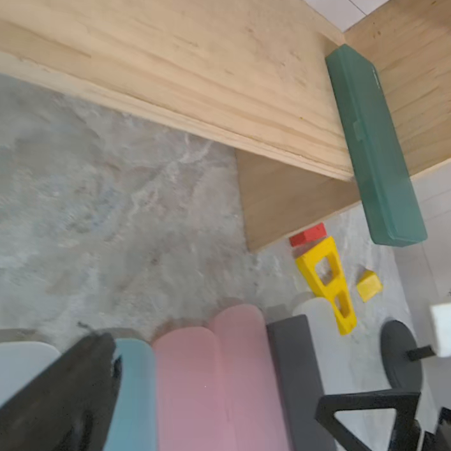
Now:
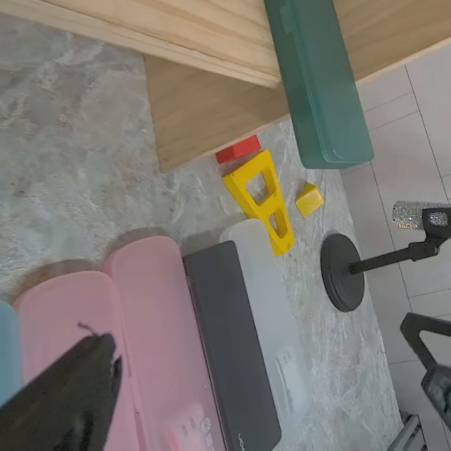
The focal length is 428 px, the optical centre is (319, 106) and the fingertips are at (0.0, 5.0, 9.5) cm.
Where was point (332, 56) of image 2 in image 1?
[391, 156]
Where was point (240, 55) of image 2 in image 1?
[326, 157]
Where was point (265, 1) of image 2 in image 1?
[340, 117]
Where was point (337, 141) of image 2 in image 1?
[399, 223]
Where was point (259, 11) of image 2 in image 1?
[337, 124]
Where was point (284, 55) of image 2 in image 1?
[356, 156]
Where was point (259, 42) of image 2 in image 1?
[337, 147]
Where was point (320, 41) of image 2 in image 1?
[383, 146]
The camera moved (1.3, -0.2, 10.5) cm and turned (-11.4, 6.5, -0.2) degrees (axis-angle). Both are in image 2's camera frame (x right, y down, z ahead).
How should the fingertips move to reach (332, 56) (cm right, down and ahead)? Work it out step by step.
Match in image 1: (391, 156)
Lens distortion: small, but non-square pixels can throw off triangulation
Depth by eye ≈ 32.0 cm
Right of the camera ≈ 0.9 cm
Down from the camera ≈ -3.5 cm
From the fingertips = (right, down, depth) − fingertips = (0.9, -3.5, 32.0) − (0.0, 5.0, 9.5) = (0.9, -8.5, 22.5) cm
Is that point where the fingertips would close? no
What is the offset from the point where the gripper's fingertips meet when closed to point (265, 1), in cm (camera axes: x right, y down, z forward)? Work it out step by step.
Match in image 1: (340, 117)
Lens distortion: small, but non-square pixels can throw off triangulation
Depth by eye ≈ 30.6 cm
Right of the camera ≈ -3.9 cm
Down from the camera ≈ -7.0 cm
From the fingertips = (right, down, depth) − fingertips = (-3.9, -7.0, 30.6) − (0.0, 5.0, 9.5) = (-3.9, -12.0, 21.1) cm
Is that point where the fingertips would close? no
